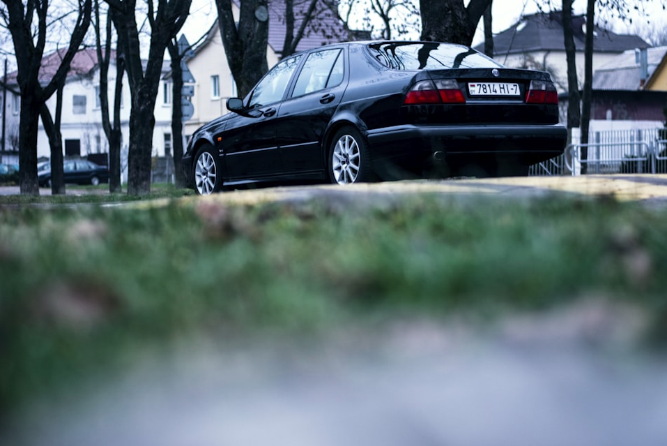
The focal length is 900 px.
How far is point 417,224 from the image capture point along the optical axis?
2.89 m

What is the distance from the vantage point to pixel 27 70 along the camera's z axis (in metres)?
20.7

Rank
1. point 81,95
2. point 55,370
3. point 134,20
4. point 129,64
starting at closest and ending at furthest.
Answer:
point 55,370
point 134,20
point 129,64
point 81,95

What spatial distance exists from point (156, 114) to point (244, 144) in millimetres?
62527

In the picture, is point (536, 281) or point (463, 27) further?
point (463, 27)

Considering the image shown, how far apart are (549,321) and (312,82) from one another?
23.6ft

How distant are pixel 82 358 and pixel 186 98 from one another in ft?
73.2

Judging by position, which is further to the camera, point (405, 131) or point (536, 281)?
point (405, 131)

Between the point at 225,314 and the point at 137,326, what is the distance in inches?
6.3

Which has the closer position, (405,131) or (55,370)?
(55,370)

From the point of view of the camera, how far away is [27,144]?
20.7 metres

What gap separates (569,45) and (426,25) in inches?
561

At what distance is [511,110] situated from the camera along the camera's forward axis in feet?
25.5

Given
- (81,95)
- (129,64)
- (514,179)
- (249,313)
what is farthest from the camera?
(81,95)

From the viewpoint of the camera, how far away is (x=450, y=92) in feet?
24.6

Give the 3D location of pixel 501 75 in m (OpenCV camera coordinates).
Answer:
(1.44, -1.26, 7.75)

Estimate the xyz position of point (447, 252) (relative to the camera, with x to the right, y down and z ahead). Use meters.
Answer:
(0.26, 0.07, 2.09)

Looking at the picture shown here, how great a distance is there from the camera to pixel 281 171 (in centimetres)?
884

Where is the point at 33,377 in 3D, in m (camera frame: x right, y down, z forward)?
(-0.43, 0.22, 1.30)

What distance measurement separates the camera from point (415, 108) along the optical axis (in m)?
7.38

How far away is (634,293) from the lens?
1805 millimetres

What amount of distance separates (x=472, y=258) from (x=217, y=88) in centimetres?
6052

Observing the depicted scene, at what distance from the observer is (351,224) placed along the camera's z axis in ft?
9.68
